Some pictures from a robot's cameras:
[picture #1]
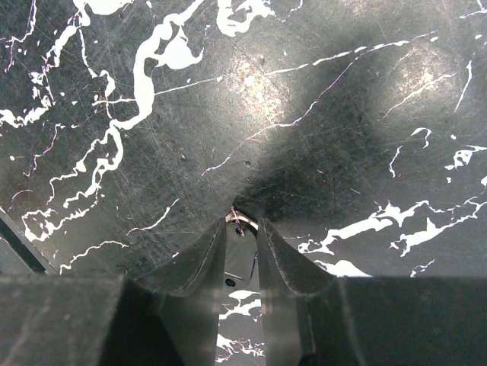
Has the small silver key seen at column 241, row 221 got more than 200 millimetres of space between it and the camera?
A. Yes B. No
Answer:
B
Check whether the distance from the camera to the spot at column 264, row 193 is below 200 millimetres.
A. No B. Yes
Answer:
B
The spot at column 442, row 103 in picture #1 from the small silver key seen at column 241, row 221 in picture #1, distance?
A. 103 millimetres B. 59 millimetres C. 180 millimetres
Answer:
A
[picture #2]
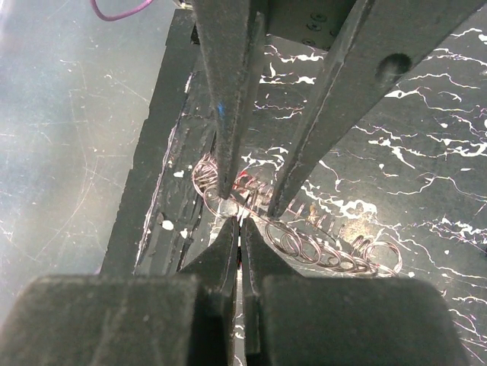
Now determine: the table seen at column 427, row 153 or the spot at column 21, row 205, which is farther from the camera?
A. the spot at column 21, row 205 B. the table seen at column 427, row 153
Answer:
A
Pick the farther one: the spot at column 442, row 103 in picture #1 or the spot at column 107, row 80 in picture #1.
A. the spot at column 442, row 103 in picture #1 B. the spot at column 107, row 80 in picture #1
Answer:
B
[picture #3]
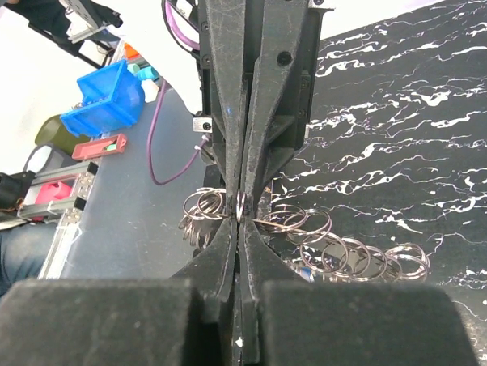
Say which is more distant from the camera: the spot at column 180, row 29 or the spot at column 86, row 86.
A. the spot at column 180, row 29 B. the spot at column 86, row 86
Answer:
B
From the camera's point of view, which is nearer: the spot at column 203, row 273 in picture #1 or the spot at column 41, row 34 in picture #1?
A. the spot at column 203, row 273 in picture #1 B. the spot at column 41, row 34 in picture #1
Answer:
A
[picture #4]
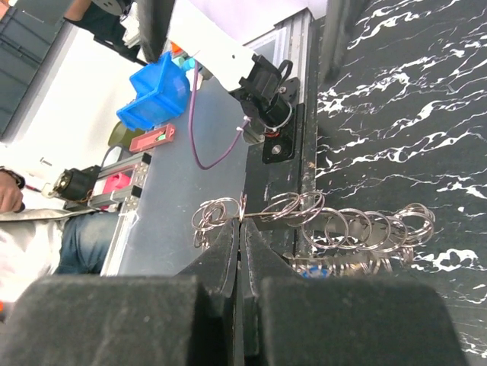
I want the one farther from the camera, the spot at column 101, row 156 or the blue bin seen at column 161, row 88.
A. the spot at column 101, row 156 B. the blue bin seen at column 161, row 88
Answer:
A
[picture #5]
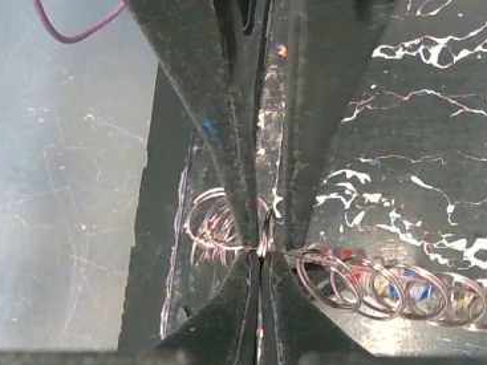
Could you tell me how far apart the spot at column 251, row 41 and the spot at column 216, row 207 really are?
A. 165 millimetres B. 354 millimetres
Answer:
A
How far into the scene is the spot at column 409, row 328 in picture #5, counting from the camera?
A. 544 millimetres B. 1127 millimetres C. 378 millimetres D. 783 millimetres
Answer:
C
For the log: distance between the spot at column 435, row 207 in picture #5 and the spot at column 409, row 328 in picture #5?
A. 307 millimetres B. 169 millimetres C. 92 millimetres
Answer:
C
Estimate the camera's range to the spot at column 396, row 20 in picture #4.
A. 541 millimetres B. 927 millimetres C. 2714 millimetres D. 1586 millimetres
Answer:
A
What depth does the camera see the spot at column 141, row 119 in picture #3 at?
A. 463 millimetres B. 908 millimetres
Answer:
B
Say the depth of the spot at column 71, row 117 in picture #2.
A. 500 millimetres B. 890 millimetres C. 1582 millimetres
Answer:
A
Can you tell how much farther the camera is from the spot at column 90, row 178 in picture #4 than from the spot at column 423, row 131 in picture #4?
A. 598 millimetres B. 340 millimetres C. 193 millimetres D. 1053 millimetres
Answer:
A
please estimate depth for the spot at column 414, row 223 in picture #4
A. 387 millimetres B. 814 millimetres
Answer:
A
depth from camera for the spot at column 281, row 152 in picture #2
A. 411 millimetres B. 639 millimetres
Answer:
A
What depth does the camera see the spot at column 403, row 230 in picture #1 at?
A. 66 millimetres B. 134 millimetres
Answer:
B
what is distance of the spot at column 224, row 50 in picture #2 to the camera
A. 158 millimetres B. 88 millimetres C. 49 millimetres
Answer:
B
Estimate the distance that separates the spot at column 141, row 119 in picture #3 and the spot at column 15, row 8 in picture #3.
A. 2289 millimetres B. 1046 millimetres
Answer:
B
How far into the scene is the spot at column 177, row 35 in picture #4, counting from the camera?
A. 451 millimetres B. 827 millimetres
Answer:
A
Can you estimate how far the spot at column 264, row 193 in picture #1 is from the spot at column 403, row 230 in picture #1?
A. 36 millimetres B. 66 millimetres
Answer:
B
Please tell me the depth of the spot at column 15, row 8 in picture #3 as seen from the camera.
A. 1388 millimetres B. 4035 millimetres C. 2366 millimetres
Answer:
A
